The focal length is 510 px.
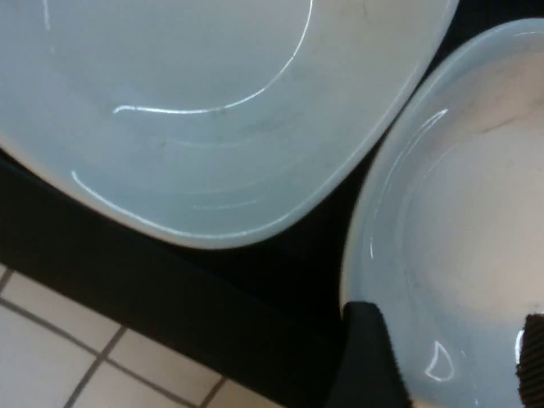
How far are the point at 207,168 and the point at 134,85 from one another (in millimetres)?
32

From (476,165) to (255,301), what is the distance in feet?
0.283

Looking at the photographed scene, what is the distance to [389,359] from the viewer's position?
3.51 inches

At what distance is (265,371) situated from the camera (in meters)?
0.162

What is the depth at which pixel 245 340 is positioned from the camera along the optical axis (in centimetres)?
15.8

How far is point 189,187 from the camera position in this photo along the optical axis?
5.85 inches

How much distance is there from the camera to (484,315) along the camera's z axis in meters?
0.185

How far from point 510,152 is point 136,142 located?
122 mm

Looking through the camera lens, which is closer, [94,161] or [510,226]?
[94,161]

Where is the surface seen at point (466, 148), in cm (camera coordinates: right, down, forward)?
(6.4, -1.8, 16.9)

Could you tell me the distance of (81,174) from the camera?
137mm

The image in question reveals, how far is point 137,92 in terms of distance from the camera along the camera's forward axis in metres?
0.151

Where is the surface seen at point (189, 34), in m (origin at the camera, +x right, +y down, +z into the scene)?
(-0.024, -0.049, 0.150)

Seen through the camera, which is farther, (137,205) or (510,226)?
(510,226)

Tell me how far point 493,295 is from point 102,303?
134 millimetres

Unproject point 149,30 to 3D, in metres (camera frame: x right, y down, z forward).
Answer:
(-0.035, -0.050, 0.148)

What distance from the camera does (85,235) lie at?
14.2 centimetres

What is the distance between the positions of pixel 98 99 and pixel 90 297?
5.7 centimetres

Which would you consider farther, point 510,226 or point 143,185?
point 510,226

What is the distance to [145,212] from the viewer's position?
139 mm

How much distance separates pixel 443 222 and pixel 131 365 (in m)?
0.118
